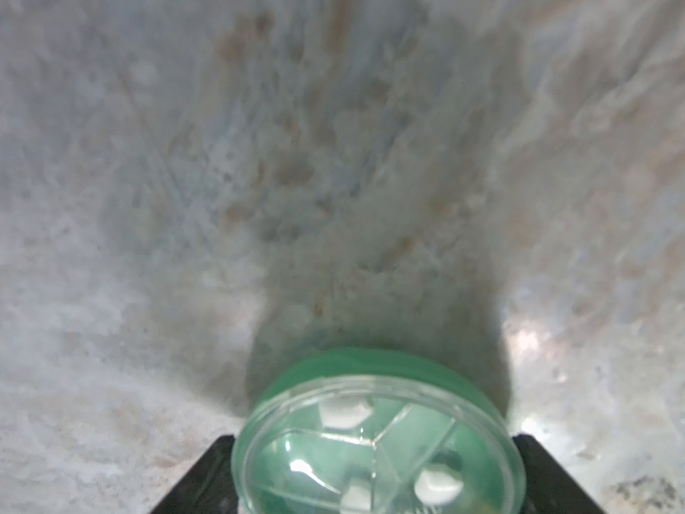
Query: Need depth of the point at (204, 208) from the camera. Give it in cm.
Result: 8.9 cm
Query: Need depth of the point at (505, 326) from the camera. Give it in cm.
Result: 8.9 cm
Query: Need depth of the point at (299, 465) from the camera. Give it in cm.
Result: 8.6 cm
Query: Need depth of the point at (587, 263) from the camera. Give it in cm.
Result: 7.8 cm
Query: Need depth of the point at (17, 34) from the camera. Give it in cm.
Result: 7.9 cm
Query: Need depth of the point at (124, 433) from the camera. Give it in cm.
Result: 12.8 cm
